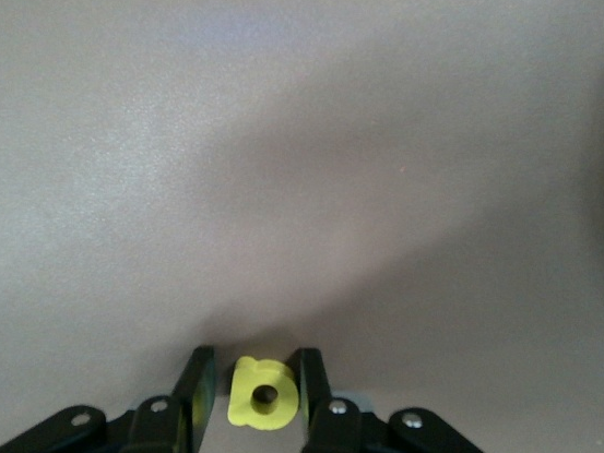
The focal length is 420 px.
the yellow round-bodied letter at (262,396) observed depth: 0.154 m.
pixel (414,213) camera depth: 0.147 m.
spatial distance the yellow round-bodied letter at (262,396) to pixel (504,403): 0.090 m.
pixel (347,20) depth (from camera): 0.135 m.
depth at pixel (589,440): 0.163 m.
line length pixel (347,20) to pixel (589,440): 0.177 m.
